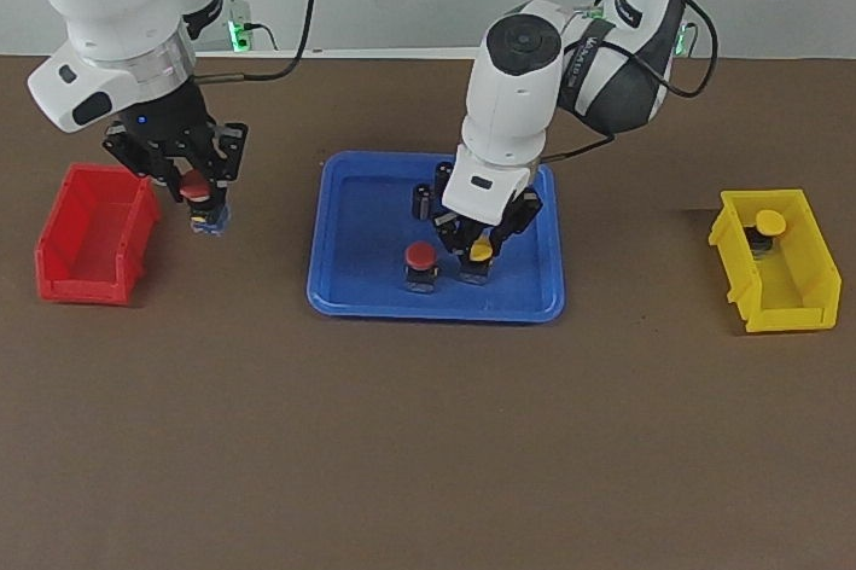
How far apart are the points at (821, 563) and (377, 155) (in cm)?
73.4
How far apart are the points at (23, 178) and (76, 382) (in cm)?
34.6
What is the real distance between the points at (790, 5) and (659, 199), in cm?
125.0
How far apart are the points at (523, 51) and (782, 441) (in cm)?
57.6
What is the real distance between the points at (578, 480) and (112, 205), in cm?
72.0
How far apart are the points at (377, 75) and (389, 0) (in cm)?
78.5
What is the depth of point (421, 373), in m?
0.921
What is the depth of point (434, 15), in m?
1.971
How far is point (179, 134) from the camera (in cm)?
65.3
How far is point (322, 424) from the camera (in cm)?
88.2
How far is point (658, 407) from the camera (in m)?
0.901
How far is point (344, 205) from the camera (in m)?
1.061
